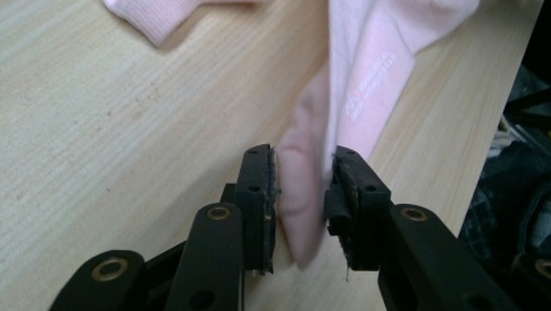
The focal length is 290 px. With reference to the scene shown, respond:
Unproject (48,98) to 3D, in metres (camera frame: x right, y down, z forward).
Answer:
(-0.082, -0.021, 0.103)

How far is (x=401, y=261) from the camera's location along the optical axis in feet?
0.20

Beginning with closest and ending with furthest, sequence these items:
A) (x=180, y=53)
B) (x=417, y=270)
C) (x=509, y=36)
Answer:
1. (x=417, y=270)
2. (x=180, y=53)
3. (x=509, y=36)

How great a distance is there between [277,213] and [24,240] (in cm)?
8.1

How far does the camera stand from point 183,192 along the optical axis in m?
0.11

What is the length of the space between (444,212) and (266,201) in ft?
0.36

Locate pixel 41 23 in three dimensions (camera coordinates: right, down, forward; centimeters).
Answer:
(-9.0, -5.1, 10.9)

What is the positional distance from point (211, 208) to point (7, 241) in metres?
0.07

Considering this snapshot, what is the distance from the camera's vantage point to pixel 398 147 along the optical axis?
0.14 m

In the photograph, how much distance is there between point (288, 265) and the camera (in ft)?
0.37

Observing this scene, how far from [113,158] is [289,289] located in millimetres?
82

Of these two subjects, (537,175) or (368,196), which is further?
(537,175)

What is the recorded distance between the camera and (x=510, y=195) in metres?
0.19

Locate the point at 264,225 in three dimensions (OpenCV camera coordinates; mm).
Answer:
(-3, 18, 73)

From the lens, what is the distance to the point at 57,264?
9.1 centimetres

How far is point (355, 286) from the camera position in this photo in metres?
0.12

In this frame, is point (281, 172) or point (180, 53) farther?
point (180, 53)

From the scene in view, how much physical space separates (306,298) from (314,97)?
7.9cm

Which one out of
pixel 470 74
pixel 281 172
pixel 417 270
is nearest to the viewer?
pixel 417 270

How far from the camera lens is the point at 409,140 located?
147mm

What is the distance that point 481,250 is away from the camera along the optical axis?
0.18 m

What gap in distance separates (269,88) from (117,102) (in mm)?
63

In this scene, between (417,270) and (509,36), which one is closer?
(417,270)
